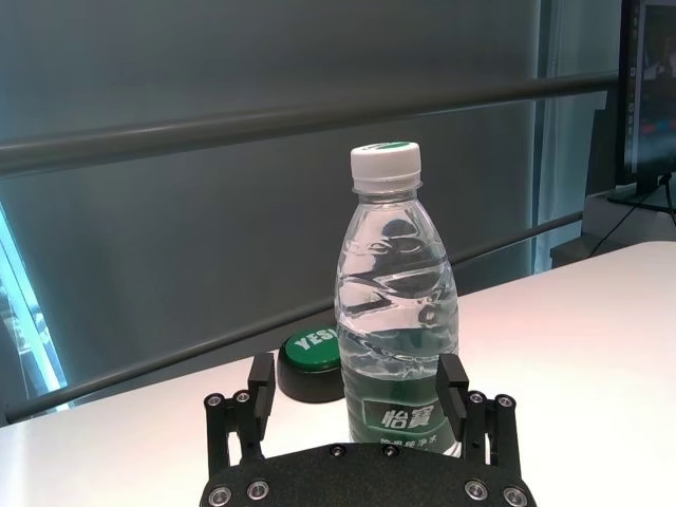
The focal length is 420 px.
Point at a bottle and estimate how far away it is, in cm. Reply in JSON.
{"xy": [395, 284], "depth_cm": 19.6}
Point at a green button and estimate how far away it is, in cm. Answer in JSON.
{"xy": [311, 349], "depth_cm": 38.2}
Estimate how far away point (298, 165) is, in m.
0.927
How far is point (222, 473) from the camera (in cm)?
10.0
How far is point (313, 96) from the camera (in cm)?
89.9
